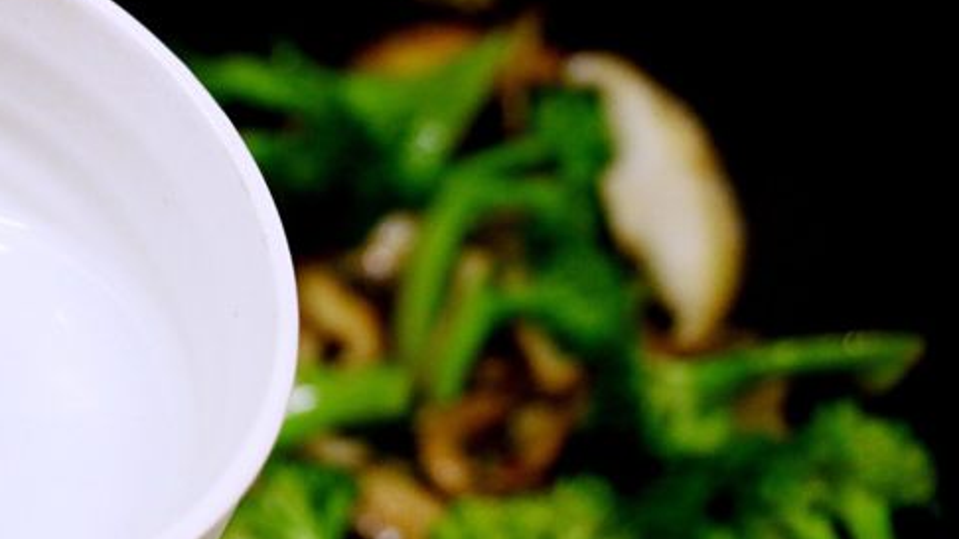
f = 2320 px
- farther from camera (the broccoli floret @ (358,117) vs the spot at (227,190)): broccoli floret @ (358,117)
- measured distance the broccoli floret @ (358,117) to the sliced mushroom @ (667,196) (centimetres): 6
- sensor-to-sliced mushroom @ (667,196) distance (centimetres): 43
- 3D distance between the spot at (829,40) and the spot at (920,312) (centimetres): 5
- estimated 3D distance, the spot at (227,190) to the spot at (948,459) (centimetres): 18
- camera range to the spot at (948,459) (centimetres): 39
